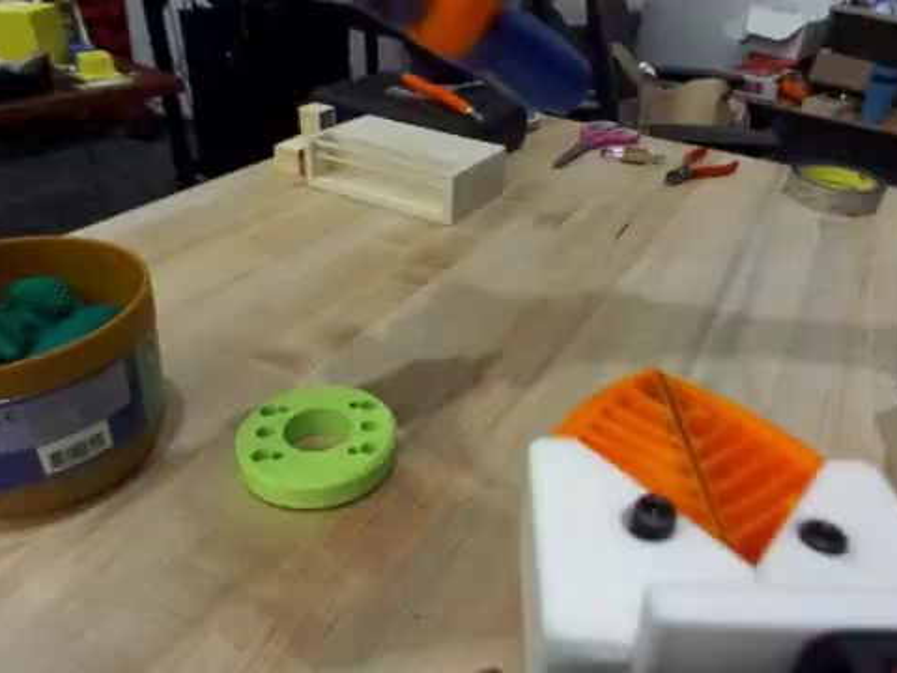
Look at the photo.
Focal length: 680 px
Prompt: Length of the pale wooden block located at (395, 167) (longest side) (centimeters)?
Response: 21.0 centimetres

